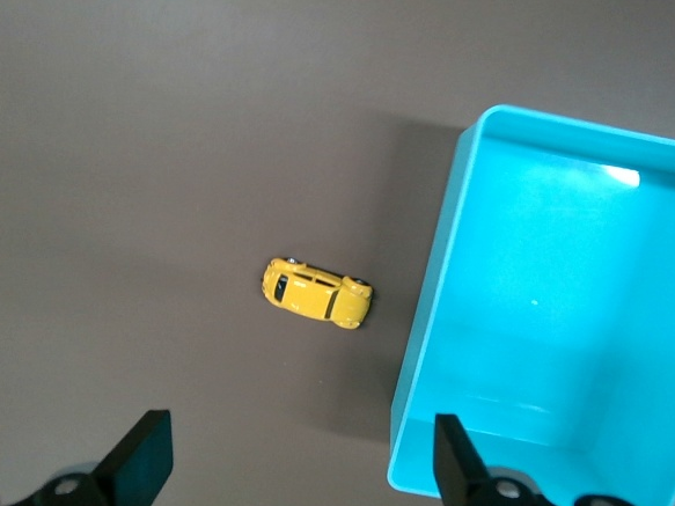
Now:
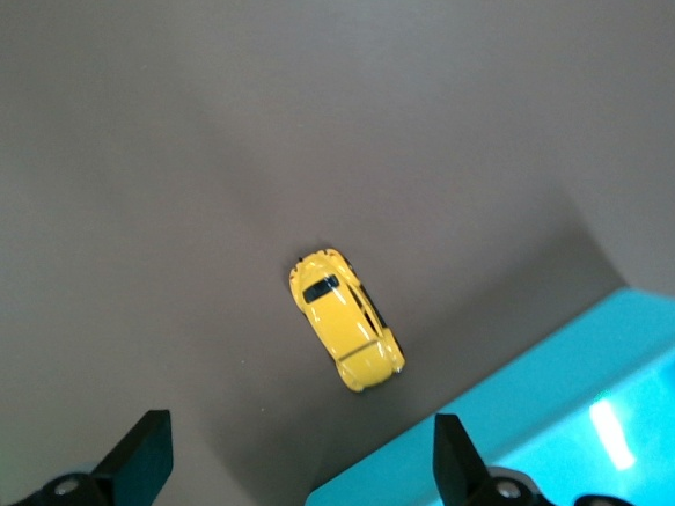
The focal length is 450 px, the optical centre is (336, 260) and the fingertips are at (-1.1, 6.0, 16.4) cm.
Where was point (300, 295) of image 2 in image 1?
[275, 300]
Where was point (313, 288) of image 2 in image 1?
[278, 291]
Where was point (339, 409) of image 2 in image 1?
[360, 343]
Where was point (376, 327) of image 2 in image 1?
[332, 282]
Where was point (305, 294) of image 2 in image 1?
[276, 298]
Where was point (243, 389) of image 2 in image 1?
[299, 378]
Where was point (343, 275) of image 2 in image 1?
[289, 269]
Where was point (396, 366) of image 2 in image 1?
[365, 294]
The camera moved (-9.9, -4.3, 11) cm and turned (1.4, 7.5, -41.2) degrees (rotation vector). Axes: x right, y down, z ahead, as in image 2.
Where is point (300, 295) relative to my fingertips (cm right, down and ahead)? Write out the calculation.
Match in image 1: (275, 300)
Lens distortion: small
Corrected for the turn = (275, 300) rotated by (-1.4, -7.5, 41.2) degrees = (203, 239)
Disparity in x = 203 - 300 = -97 px
Pixels from centre = 203 - 336 = -133 px
Depth = (focal length · move right - pixels from centre · move ahead) / disparity = (450 · (-9.9) - (-133) · 11) / (-97) = (-4455 - (-1463)) / (-97) = -2992 / (-97) = 30.8 cm
Right of the camera = (x - centre x) · depth / focal length = (300 - 336) · 30.8 / 450 = -2.5 cm
Down from the camera = (y - centre y) · depth / focal length = (295 - 260) · 30.8 / 450 = 2.4 cm
From the fingertips = (right, down, depth) - fingertips = (-2.5, 2.4, 30.8) - (-1.1, 6.0, 16.4) = (-1.4, -3.6, 14.4) cm
Between the fingers? no
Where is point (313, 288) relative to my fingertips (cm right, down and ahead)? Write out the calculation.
Match in image 1: (278, 291)
Lens distortion: small
Corrected for the turn = (278, 291) rotated by (-1.4, -7.5, 41.2) degrees = (212, 234)
Disparity in x = 212 - 313 = -101 px
Pixels from centre = 212 - 336 = -124 px
Depth = (focal length · move right - pixels from centre · move ahead) / disparity = (450 · (-9.9) - (-124) · 11) / (-101) = (-4455 - (-1364)) / (-101) = -3091 / (-101) = 30.6 cm
Right of the camera = (x - centre x) · depth / focal length = (313 - 336) · 30.6 / 450 = -1.6 cm
Down from the camera = (y - centre y) · depth / focal length = (288 - 260) · 30.6 / 450 = 1.9 cm
From the fingertips = (right, down, depth) - fingertips = (-1.6, 1.9, 30.6) - (-1.1, 6.0, 16.4) = (-0.5, -4.1, 14.2) cm
Between the fingers? no
